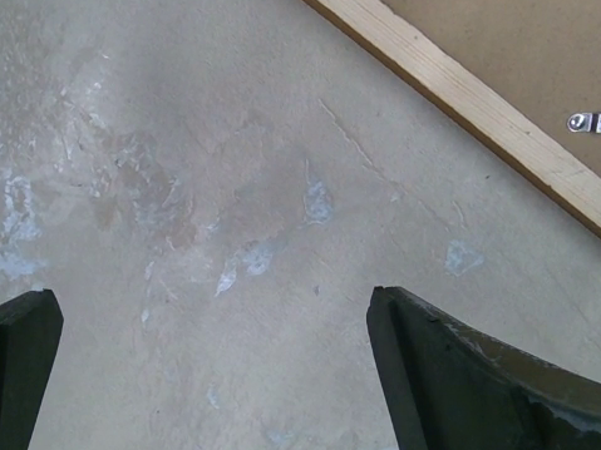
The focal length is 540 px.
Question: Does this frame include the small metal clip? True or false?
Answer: True.

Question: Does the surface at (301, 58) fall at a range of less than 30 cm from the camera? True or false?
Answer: True.

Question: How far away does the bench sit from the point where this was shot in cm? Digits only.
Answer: Bench not found.

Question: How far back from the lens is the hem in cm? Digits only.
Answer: No hem in this image.

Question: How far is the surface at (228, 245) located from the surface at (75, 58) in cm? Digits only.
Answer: 11

